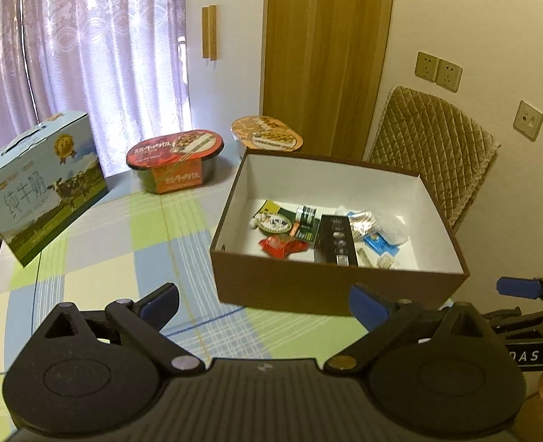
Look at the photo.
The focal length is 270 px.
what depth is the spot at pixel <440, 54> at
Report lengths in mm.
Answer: 604 millimetres.
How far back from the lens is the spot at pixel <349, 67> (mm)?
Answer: 753 millimetres.
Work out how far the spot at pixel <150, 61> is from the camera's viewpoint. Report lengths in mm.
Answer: 1048 millimetres.
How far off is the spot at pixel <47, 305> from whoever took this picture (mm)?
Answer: 320 millimetres.
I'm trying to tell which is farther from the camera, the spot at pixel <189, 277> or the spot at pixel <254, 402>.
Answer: The spot at pixel <189, 277>.
